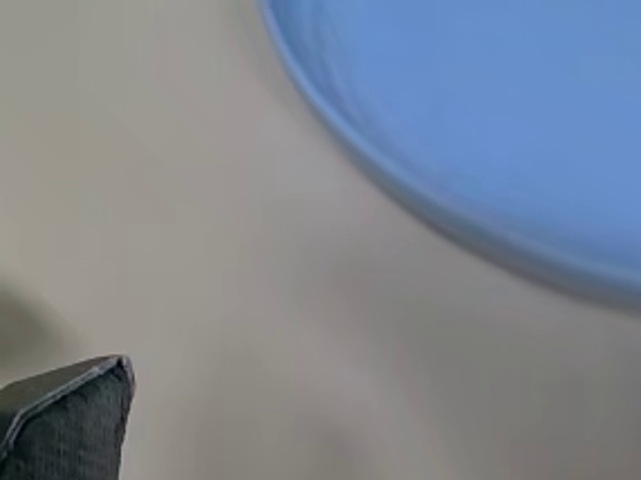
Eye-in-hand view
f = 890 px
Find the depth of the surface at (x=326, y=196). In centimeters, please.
19.8 cm.
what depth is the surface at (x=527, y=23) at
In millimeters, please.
238 mm.
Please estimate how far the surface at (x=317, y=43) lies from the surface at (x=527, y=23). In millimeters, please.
60 mm.
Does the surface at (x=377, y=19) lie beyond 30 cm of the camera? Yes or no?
No.
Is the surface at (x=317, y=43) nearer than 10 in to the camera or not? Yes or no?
Yes.
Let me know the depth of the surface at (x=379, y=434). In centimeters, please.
16.2 cm.
